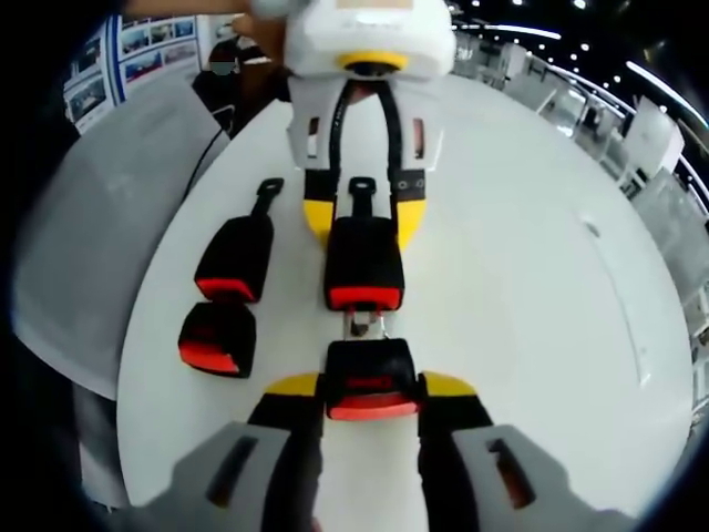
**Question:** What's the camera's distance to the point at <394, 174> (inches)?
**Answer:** about 5.5 in

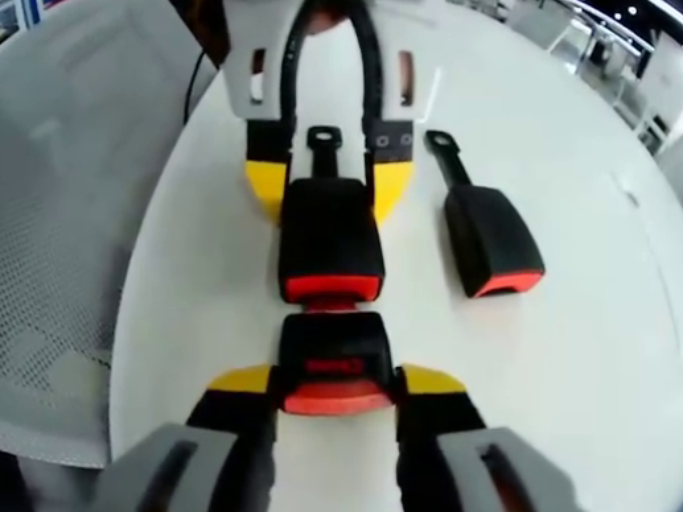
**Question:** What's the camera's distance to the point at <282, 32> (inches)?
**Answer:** about 3.3 in

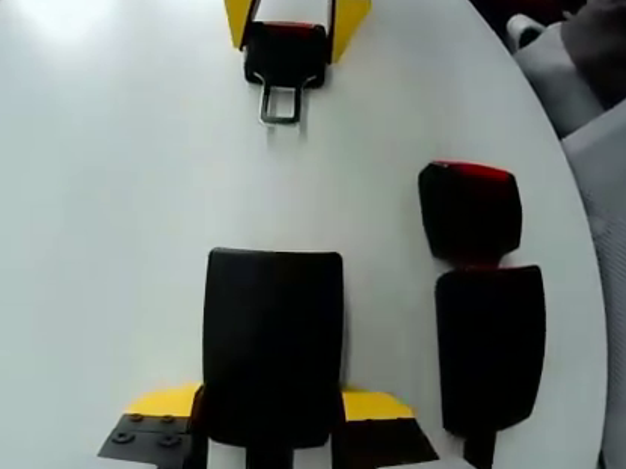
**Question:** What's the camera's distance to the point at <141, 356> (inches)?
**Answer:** about 4.7 in

